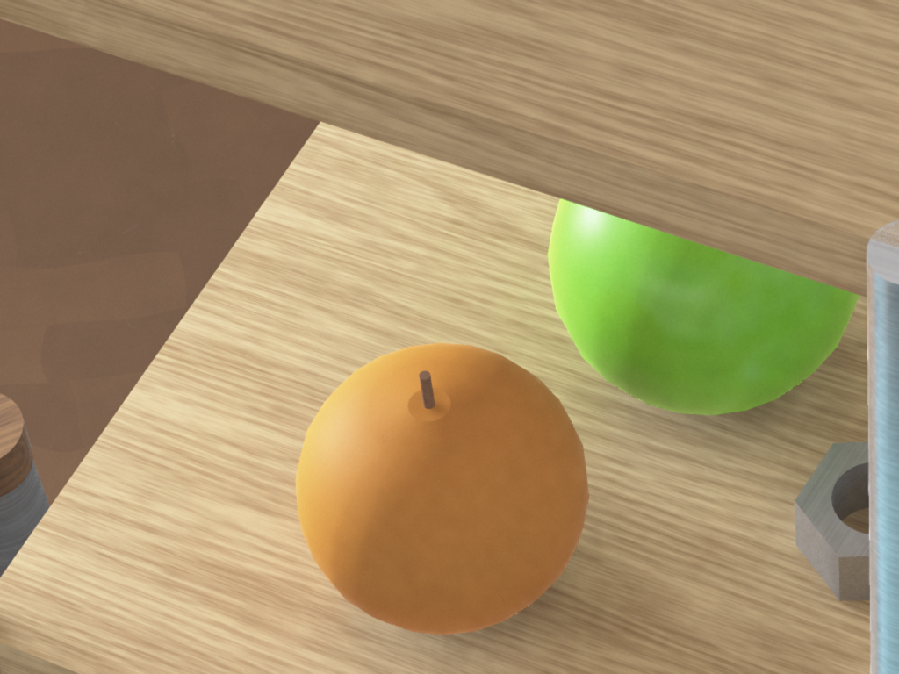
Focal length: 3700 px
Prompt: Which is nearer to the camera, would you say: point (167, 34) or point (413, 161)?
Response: point (167, 34)

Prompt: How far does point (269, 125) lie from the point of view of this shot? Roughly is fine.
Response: 290 centimeters

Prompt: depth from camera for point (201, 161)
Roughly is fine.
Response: 289 centimeters

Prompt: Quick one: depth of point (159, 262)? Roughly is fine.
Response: 282 centimeters

